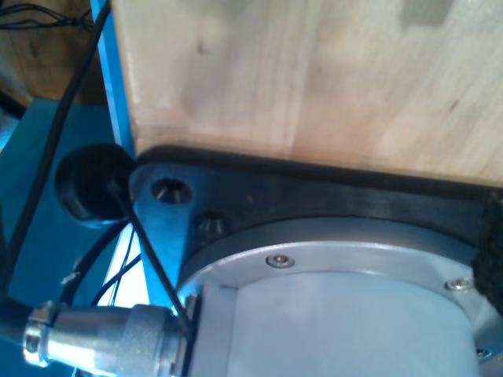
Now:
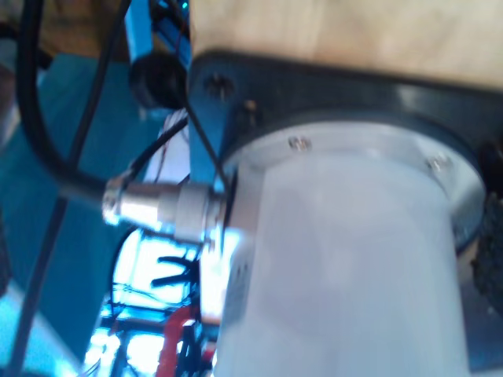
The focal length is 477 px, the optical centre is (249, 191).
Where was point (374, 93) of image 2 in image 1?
[373, 199]
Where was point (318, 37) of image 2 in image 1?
[298, 134]
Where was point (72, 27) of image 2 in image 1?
[49, 73]
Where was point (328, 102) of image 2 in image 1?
[313, 208]
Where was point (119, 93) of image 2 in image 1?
[97, 138]
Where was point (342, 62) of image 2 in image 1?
[329, 162]
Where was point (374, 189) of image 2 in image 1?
[378, 320]
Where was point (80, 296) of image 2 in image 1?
hidden
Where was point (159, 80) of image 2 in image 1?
[94, 183]
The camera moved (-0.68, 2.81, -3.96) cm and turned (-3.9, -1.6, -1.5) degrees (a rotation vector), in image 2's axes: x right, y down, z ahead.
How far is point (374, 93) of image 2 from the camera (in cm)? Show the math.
In image 1: (373, 199)
Lens distortion: small
Without the rotation = (373, 199) rotated by (3.9, 1.6, 1.5) degrees = (388, 170)
Parallax in y = 170 - 93 = 77 px
Pixels from centre = 170 - 191 = -21 px
Depth = (focal length * move down - pixels from centre * move ahead) / parallax = (477 * 2.81 - (-21) * (-3.96)) / 77 = (1340.37 - 83.16) / 77 = 1257.21 / 77 = 16.3 cm
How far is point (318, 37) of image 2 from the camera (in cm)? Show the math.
In image 1: (298, 134)
Lens distortion: small
Without the rotation = (298, 134) rotated by (3.9, 1.6, 1.5) degrees = (314, 102)
Parallax in y = 102 - 37 = 65 px
Pixels from centre = 102 - 191 = -89 px
Depth = (focal length * move down - pixels from centre * move ahead) / parallax = (477 * 2.81 - (-89) * (-3.96)) / 65 = (1340.37 - 352.44) / 65 = 987.93 / 65 = 15.2 cm
